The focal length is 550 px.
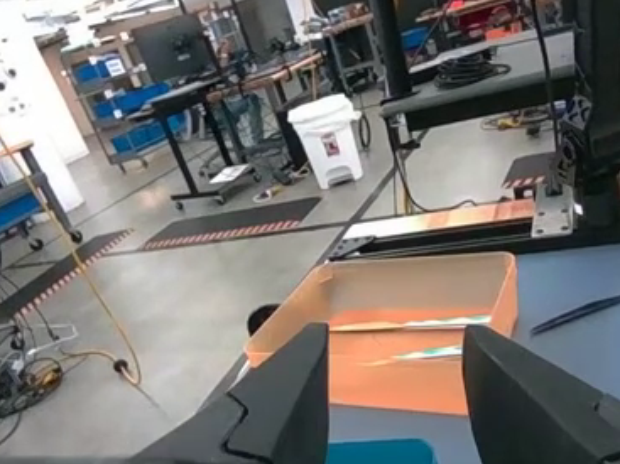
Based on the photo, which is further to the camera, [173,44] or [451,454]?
[173,44]

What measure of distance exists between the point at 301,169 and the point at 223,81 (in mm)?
1032

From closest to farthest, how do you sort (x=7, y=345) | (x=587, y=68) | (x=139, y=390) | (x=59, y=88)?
1. (x=587, y=68)
2. (x=139, y=390)
3. (x=7, y=345)
4. (x=59, y=88)

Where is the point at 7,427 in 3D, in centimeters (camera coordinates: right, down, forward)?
(-142.9, 93.2, 264.8)

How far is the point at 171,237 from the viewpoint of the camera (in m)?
4.511

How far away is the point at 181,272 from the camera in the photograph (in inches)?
147.38

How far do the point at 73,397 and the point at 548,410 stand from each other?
299.6cm

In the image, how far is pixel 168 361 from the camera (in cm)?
270.6

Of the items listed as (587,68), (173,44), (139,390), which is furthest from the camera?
(173,44)

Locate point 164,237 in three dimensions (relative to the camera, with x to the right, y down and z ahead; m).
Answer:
(-1.180, 0.046, 4.579)

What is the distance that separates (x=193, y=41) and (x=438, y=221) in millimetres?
4343

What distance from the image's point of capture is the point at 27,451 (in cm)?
241.1

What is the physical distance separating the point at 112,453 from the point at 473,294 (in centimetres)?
202.3

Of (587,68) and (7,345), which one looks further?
(7,345)

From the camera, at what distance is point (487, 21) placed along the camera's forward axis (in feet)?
15.978

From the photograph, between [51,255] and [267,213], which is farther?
[51,255]

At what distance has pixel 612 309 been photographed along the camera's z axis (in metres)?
0.530

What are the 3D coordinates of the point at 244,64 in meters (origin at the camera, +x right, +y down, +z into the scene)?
(-0.621, -1.602, 5.368)

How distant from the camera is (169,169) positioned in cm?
638.3

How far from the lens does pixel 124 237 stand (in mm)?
4991

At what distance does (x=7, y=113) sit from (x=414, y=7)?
3.955m

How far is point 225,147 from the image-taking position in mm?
5246

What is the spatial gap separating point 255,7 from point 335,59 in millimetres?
955
